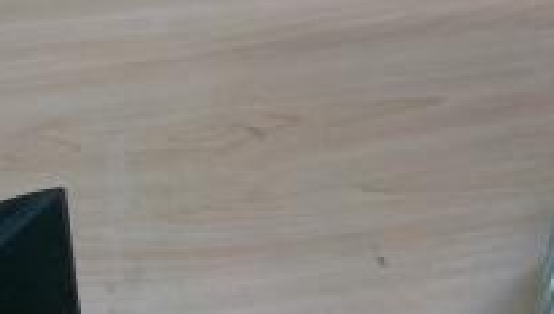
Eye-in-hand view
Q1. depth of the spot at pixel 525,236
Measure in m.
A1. 0.223 meters.

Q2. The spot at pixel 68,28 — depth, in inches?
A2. 13.4 inches.

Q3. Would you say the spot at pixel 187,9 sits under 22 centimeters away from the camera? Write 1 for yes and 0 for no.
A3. 0

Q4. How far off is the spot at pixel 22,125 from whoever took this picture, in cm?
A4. 27.6 centimeters.

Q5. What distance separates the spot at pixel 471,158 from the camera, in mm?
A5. 256 millimeters.

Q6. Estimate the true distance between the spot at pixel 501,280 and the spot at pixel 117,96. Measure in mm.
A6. 196 millimeters.

